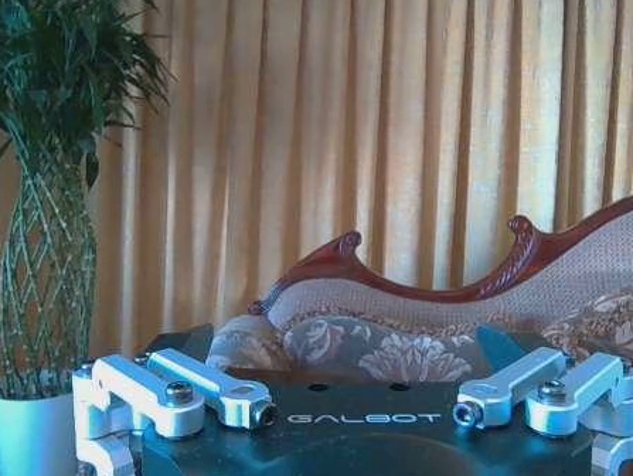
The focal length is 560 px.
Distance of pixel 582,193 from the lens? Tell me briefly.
About 2.35 meters.

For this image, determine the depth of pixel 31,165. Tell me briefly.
1.82 meters from the camera.

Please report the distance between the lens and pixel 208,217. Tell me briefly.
Pixel 208,217 sits about 2.53 meters away.

